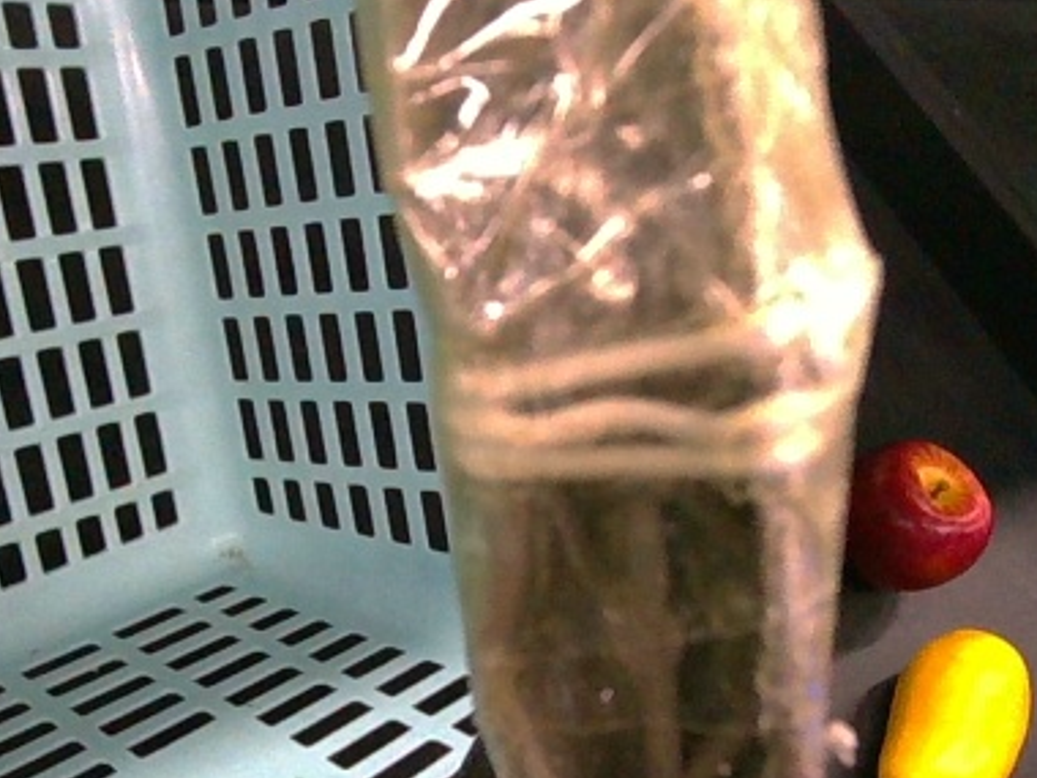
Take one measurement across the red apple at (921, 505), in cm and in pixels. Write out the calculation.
Real size ≈ 8.2 cm
Edge pixels: (921, 440), (921, 591)
Size in pixels = 591 - 440 = 151 px
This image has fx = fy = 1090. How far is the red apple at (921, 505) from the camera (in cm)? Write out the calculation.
Depth = focal length × real size / size in pixels = 1090 × 8.2 / 151 = 59.2 cm
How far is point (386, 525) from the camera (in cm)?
32.4
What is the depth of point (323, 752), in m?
0.276
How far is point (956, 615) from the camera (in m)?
0.627
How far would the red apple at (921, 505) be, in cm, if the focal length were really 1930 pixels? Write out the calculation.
Depth = focal length × real size / size in pixels = 1930 × 8.2 / 151 = 104.8 cm
